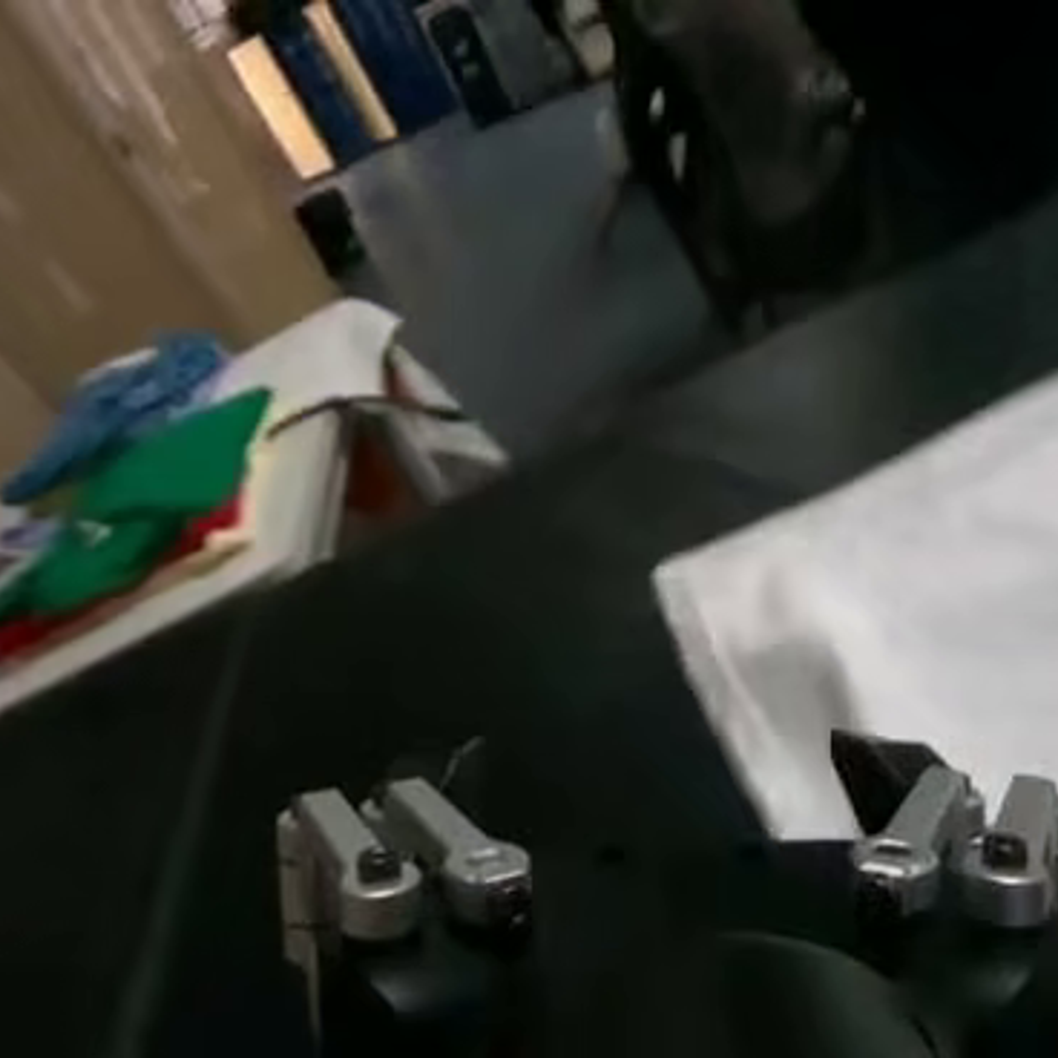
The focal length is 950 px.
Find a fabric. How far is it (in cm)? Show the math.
Location: (173, 475)
Endpoints: (21, 617), (262, 392)
Size in pixels = sqrt((262 - 21)**2 + (617 - 392)**2) = 330 px
True size ~ 29.7 cm
Depth = focal length * true size / size in pixels = 950 * 29.7 / 330 = 85.5 cm
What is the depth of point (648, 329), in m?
2.660
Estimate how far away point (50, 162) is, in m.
1.802
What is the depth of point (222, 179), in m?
2.171
